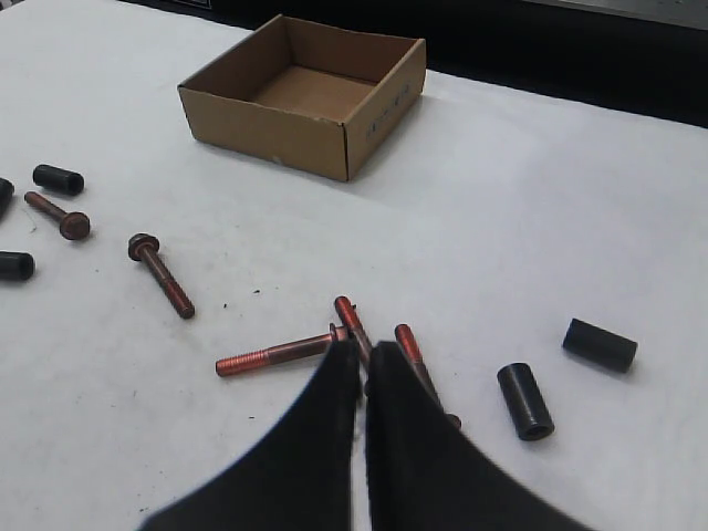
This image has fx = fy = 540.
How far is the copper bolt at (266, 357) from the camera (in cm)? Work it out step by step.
Physical size ≈ 7.4 cm
Endpoints: (217, 373), (347, 331)
Size in the image = √((347 − 217)² + (373 − 331)²) = 137 px
Depth = focal length × physical size / size in the image = 540 × 7.4 / 137 = 29.2 cm
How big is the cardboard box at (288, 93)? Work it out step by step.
Physical size ≈ 17.8 cm
Endpoints: (189, 77), (404, 113)
Size in the image = √((404 − 189)² + (113 − 77)²) = 218 px
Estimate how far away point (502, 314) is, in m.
0.32
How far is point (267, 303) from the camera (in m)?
0.33
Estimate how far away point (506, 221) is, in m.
0.38
